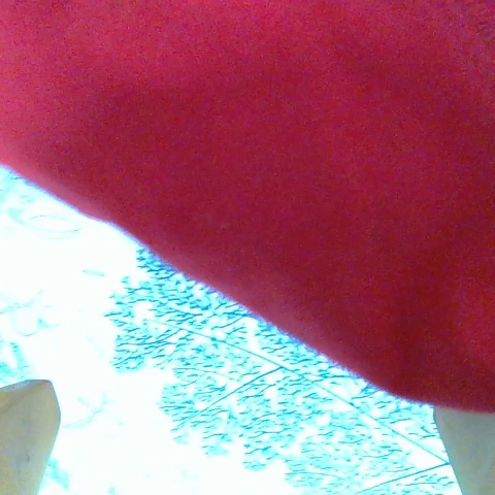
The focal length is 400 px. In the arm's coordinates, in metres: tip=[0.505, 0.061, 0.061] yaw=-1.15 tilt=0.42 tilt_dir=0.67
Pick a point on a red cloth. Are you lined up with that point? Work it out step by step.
Red cloth: pixel (341, 162)
Where the gripper would land: (258, 345)
Gap right in the picture ≈ 0.026 m
Gap up in the picture ≈ 0.058 m
Picture right, in the arm's axes = (cos(yaw), sin(yaw)) = (cos(-1.15), sin(-1.15)) = (0.408, -0.913)
Picture up, in the arm's axes = (-sin(yaw), cos(yaw)) = (0.913, 0.408)
Move = gap right × picture right + gap up × picture up = 0.026 × (0.408, -0.913) + 0.058 × (0.913, 0.408) = (0.064, 0.000) m
Goal = tip + move = (0.505, 0.061) + (0.064, 0.000) = (0.569, 0.061) m
Distance to move = √(0.064² + 0.000²) = 0.064 m
Lined up (within 0.02 m)? 0.064 ≥ 0.02, so no
